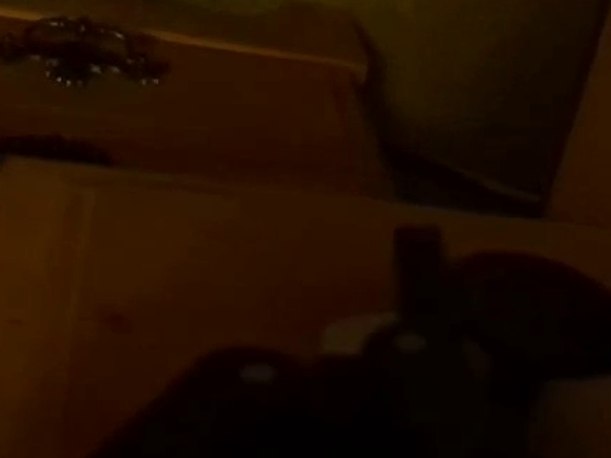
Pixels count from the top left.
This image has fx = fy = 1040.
What distance separates the spot at pixel 557,84 from the camera? Answer in centimeters. Round it. Just the number.
Answer: 86
Which of these is closer to the viewer: the spot at pixel 452,73 or the spot at pixel 576,199?
Answer: spot at pixel 576,199
The spot at pixel 462,400 is how far from the spot at pixel 452,73? Answer in centimeters. Round it. Just the number.
Answer: 76
From the camera, how far is the spot at pixel 604,12? Answer in centimeters. Round it. Just the number.
Answer: 39
Taking depth into account, what's the distance between the spot at pixel 557,84 and the spot at pixel 402,275? Answer in centimeters. Round it. Just the number.
Answer: 75
What is the true 3D distance from the spot at pixel 576,199 to the spot at pixel 604,12? Answer in centimeters. Round it. Just the number.
Answer: 8
Find the distance between the spot at pixel 527,87 and the camera. Answer in centimeters. Round it. Just the number.
Answer: 86
